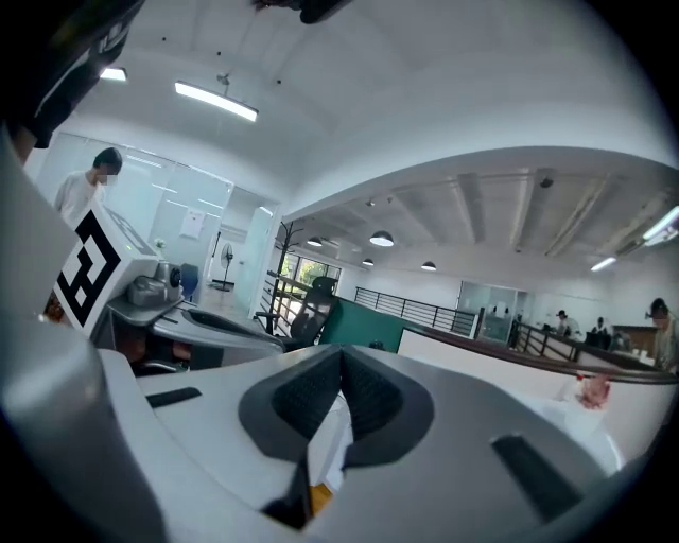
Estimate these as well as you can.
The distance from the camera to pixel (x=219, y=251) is 366.5 cm.
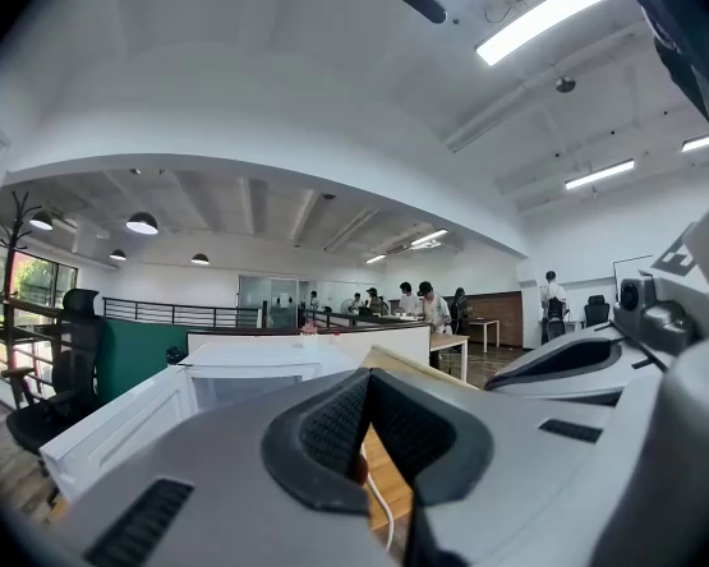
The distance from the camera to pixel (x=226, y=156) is 107.0 cm.
